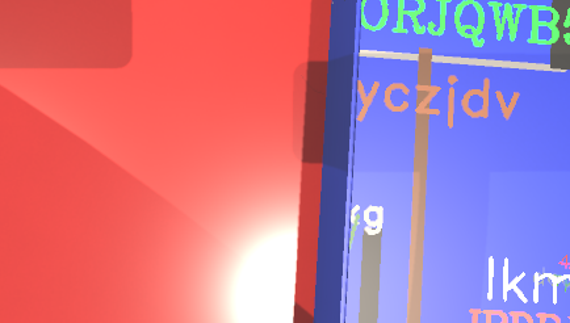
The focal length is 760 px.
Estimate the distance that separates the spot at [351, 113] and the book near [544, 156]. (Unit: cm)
4.6cm
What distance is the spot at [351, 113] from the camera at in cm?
17.8cm
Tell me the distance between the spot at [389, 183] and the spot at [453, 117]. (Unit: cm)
2.2cm
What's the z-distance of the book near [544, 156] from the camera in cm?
18.4cm
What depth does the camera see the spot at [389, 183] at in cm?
17.8cm
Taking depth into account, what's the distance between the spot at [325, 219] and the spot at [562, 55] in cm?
7.0cm
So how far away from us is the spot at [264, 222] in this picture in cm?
20.6cm
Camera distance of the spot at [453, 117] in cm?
18.1cm
